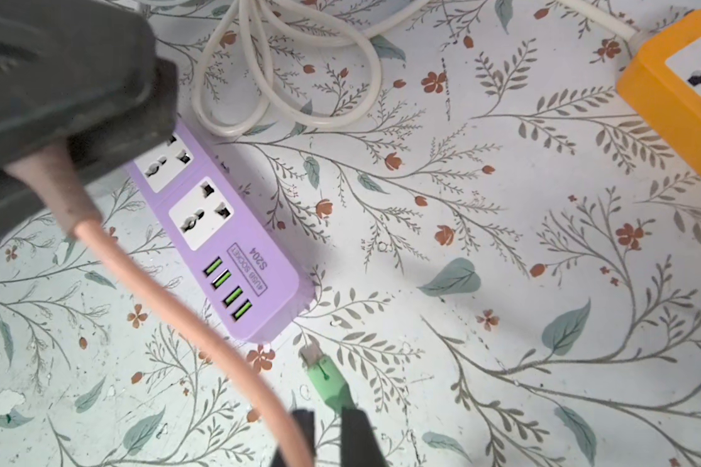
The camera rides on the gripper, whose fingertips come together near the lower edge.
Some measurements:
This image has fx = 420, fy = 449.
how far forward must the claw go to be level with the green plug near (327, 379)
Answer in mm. 109 mm.
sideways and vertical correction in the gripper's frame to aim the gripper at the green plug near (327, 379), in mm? 1 mm left / 107 mm down.
